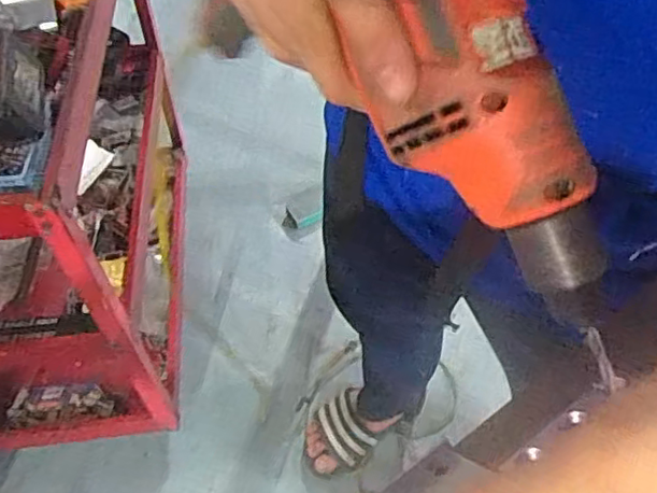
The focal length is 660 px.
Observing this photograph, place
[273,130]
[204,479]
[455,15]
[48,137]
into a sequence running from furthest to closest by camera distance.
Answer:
1. [273,130]
2. [204,479]
3. [48,137]
4. [455,15]

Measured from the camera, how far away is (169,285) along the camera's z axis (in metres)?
1.35

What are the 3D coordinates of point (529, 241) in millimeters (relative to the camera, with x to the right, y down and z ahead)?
(79, -2, 257)

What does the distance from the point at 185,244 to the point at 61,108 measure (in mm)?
674

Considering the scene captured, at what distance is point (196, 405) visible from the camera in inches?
49.60

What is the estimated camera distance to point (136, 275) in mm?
1003

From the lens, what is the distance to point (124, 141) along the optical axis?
118.1cm

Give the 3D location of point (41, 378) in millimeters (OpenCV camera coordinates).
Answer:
(-526, 239, 1235)

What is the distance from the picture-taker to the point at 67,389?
122.1 cm

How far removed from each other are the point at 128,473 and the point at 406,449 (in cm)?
49.6

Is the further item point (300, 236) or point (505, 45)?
point (300, 236)

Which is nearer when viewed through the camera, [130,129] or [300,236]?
[130,129]

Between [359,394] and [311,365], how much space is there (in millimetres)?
136

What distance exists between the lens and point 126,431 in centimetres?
116.9

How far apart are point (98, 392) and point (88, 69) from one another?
2.079 ft

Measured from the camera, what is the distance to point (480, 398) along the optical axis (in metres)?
1.22

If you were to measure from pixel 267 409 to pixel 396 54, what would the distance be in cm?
108.4

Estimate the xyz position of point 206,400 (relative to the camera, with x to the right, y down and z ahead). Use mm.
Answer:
(-229, 289, 1269)

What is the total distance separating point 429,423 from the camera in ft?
3.98

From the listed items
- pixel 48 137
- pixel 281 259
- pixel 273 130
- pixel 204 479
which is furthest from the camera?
pixel 273 130

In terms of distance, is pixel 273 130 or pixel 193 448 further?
pixel 273 130

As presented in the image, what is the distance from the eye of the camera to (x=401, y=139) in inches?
10.34

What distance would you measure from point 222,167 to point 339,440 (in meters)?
0.70
